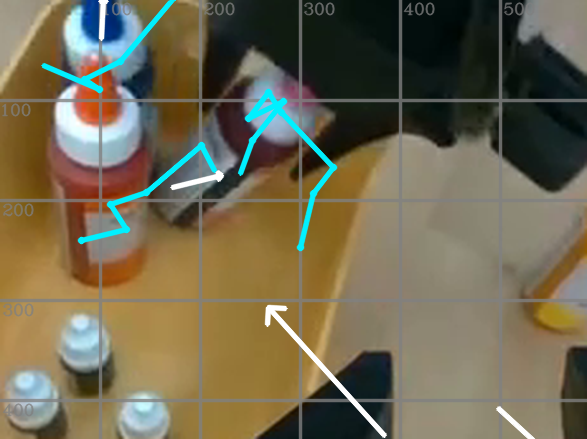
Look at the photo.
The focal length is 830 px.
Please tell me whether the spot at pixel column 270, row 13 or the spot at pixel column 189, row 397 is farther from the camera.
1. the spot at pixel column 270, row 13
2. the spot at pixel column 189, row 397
2
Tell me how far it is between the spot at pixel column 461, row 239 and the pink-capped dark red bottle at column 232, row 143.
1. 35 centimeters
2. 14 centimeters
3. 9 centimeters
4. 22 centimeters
2
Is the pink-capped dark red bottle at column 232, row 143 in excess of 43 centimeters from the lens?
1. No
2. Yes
1
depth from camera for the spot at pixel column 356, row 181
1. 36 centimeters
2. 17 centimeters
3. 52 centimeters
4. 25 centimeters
1
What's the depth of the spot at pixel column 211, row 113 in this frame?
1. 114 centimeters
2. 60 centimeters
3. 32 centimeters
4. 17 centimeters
3
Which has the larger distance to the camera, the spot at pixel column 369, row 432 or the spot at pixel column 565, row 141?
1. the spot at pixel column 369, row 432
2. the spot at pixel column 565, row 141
2
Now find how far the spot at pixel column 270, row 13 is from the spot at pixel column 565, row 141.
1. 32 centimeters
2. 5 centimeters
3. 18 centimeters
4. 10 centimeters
4
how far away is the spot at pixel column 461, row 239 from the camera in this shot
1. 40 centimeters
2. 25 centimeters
1
